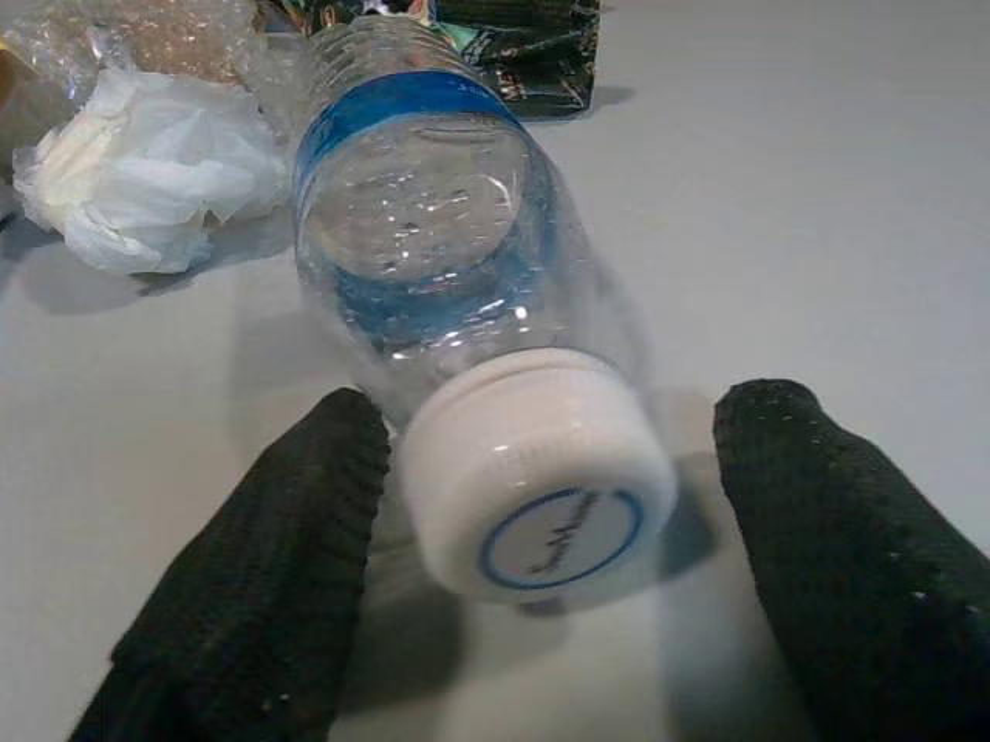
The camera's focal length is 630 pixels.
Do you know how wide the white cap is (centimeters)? 3.1 cm
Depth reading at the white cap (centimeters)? 6.7 cm
